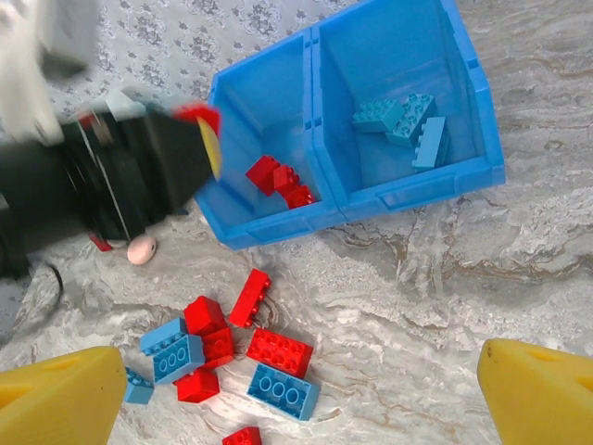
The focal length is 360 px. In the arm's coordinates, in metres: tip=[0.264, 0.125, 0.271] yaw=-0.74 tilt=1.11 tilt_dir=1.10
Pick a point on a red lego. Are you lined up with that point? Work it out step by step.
Red lego: pixel (287, 354)
Spot straight below the gripper: (458, 430)
Gap right in the picture ≈ -0.139 m
Gap up in the picture ≈ 0.072 m
Picture right, in the arm's axes = (cos(yaw), sin(yaw)) = (cos(-0.74), sin(-0.74)) = (0.738, -0.674)
Picture up, in the arm's axes = (-sin(yaw), cos(yaw)) = (0.674, 0.738)
Move = gap right × picture right + gap up × picture up = -0.139 × (0.738, -0.674) + 0.072 × (0.674, 0.738) = (-0.054, 0.147) m
Goal = tip + move = (0.264, 0.125) + (-0.054, 0.147) = (0.210, 0.272) m
Distance to move = √((-0.054)² + 0.147²) = 0.157 m
Lined up (within 0.02 m)? 0.157 ≥ 0.02, so no
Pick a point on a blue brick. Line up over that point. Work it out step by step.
Blue brick: pixel (283, 391)
Spot straight below the gripper: (458, 430)
Gap right in the picture ≈ -0.143 m
Gap up in the picture ≈ 0.038 m
Picture right, in the arm's axes = (cos(yaw), sin(yaw)) = (cos(-0.74), sin(-0.74)) = (0.738, -0.674)
Picture up, in the arm's axes = (-sin(yaw), cos(yaw)) = (0.674, 0.738)
Move = gap right × picture right + gap up × picture up = -0.143 × (0.738, -0.674) + 0.038 × (0.674, 0.738) = (-0.080, 0.124) m
Goal = tip + move = (0.264, 0.125) + (-0.080, 0.124) = (0.184, 0.249) m
Distance to move = √((-0.080)² + 0.124²) = 0.148 m
Lined up to begin with (within 0.02 m)? 0.148 ≥ 0.02, so no
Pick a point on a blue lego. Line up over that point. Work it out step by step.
Blue lego: pixel (161, 337)
Spot straight below the gripper: (458, 430)
Gap right in the picture ≈ -0.303 m
Gap up in the picture ≈ 0.109 m
Picture right, in the arm's axes = (cos(yaw), sin(yaw)) = (cos(-0.74), sin(-0.74)) = (0.738, -0.674)
Picture up, in the arm's axes = (-sin(yaw), cos(yaw)) = (0.674, 0.738)
Move = gap right × picture right + gap up × picture up = -0.303 × (0.738, -0.674) + 0.109 × (0.674, 0.738) = (-0.150, 0.285) m
Goal = tip + move = (0.264, 0.125) + (-0.150, 0.285) = (0.114, 0.410) m
Distance to move = √((-0.150)² + 0.285²) = 0.322 m
Lined up to begin with (within 0.02 m)? 0.322 ≥ 0.02, so no
